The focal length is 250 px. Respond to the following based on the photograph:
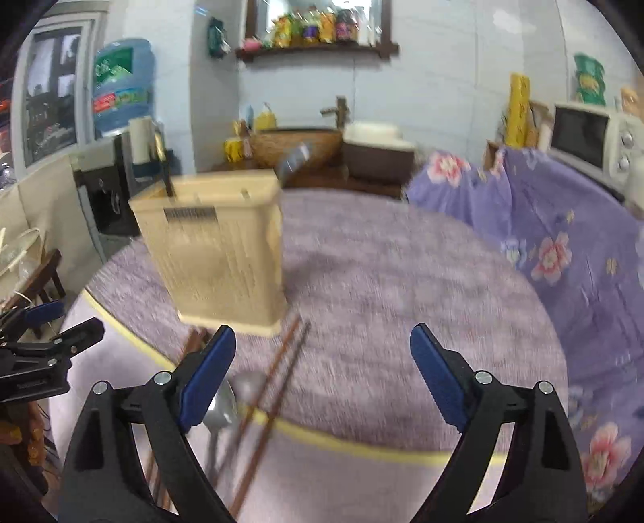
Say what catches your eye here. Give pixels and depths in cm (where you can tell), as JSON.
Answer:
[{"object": "floral purple cloth", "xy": [564, 241]}, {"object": "microwave", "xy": [584, 132]}, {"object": "dark chopstick", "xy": [165, 177], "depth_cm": 22.0}, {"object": "cream utensil holder", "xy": [217, 249], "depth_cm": 19.4}, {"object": "steel ladle", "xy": [296, 159], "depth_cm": 19.9}]

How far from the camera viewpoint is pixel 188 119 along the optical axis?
753mm

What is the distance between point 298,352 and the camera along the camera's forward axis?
240 mm

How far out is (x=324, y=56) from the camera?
2.860 ft

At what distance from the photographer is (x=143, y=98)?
2.068 ft

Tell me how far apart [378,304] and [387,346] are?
64mm

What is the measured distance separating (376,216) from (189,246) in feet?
1.303

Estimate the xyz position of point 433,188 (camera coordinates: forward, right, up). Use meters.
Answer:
(0.683, 0.338, 0.216)

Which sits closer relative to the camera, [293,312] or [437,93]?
[293,312]

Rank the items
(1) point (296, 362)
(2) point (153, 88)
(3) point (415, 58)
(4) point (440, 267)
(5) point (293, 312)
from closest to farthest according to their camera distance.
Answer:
(1) point (296, 362), (5) point (293, 312), (4) point (440, 267), (2) point (153, 88), (3) point (415, 58)

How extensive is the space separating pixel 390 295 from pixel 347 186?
1.682 feet

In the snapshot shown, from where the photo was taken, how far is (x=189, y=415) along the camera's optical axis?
59 mm

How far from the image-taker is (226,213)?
0.572 ft

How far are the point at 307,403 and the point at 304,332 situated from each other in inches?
3.32

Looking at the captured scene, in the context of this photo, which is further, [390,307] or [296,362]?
[390,307]

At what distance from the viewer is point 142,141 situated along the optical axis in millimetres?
616

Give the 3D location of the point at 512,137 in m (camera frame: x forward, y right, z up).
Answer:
(0.726, 0.808, 0.519)

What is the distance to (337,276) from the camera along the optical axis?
346 mm
